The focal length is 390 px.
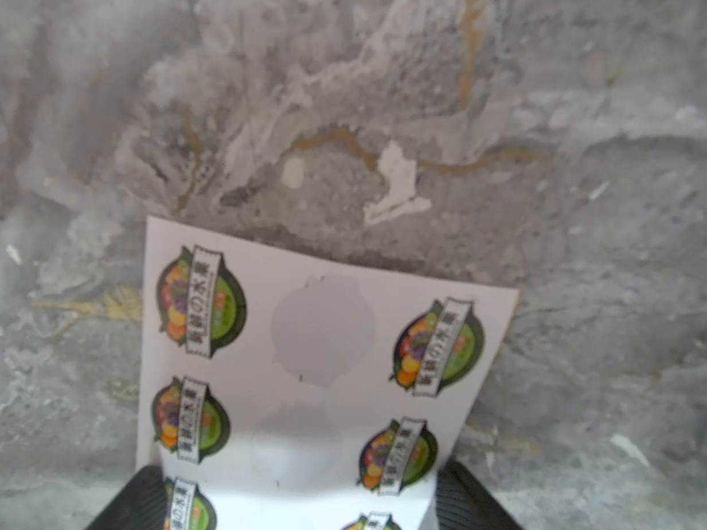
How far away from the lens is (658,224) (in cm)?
8.0

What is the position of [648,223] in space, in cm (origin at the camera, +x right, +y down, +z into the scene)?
(5.4, -0.7, 8.0)

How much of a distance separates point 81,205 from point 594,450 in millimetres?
124

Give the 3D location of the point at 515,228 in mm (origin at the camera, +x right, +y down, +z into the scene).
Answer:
(30, -6, 78)

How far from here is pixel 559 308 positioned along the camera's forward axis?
0.084 metres

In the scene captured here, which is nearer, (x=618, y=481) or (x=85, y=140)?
(x=85, y=140)

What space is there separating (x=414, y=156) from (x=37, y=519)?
0.428 feet

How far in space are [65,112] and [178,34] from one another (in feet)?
0.080

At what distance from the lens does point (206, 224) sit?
0.072m

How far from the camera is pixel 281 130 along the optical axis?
2.65 inches

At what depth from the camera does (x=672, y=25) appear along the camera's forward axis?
6.9 centimetres

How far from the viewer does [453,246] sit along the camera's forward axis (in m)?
0.078

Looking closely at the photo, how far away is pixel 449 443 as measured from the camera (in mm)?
95

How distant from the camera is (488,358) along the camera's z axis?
87 mm

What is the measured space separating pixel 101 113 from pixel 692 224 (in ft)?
0.360

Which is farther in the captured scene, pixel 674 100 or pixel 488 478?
pixel 488 478

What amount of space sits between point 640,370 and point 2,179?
13.5 centimetres

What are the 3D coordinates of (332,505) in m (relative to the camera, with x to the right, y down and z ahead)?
(-0.006, 0.057, 0.098)

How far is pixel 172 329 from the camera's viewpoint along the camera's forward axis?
3.08 inches

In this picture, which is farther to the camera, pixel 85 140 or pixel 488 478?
pixel 488 478

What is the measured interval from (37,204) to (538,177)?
0.094m
